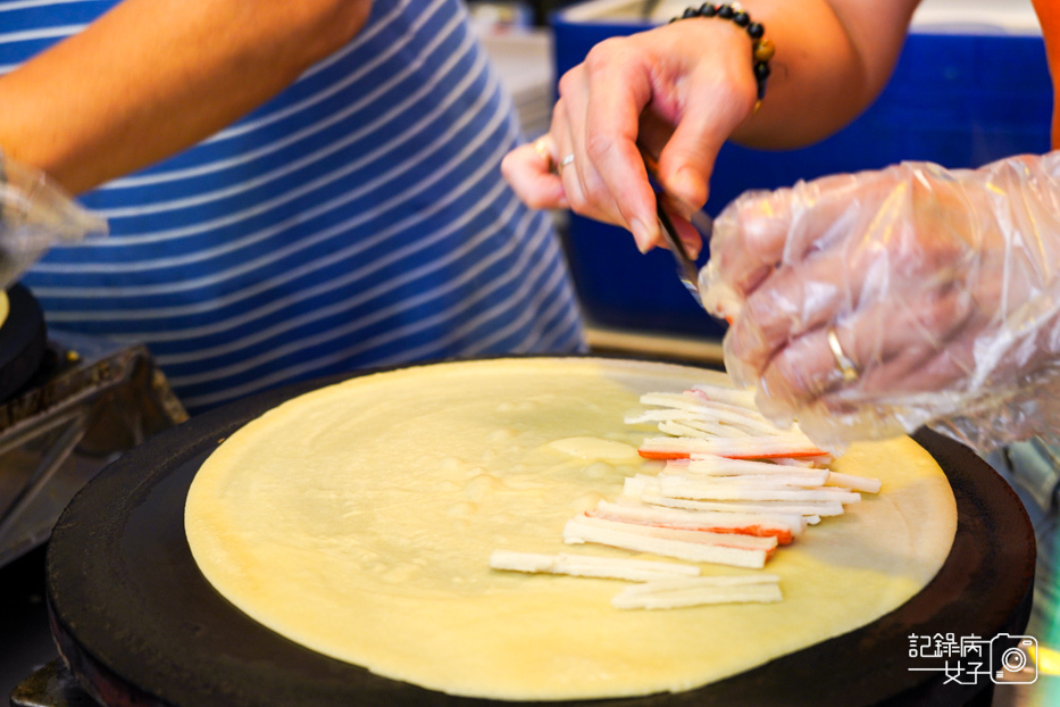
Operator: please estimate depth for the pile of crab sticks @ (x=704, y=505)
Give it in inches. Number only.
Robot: 21.9
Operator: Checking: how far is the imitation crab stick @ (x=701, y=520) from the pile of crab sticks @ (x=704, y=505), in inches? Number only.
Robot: 0.5
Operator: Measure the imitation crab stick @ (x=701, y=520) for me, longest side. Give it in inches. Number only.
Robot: 3.3
